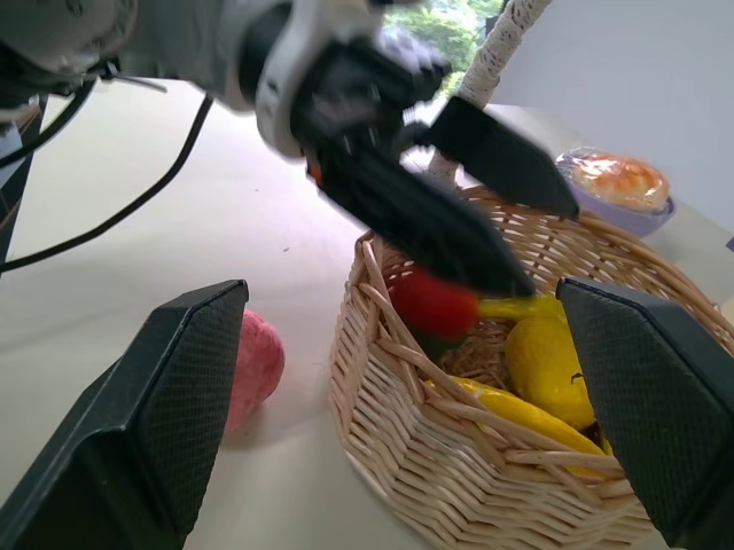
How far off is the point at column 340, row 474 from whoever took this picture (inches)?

approx. 8.8 in

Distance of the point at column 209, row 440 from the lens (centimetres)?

approx. 7.7 cm

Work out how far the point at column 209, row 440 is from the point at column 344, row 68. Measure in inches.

approx. 4.8 in

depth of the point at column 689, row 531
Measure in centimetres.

approx. 6.4 cm

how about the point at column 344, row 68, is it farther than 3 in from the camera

yes

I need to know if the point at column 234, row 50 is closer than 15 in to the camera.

yes

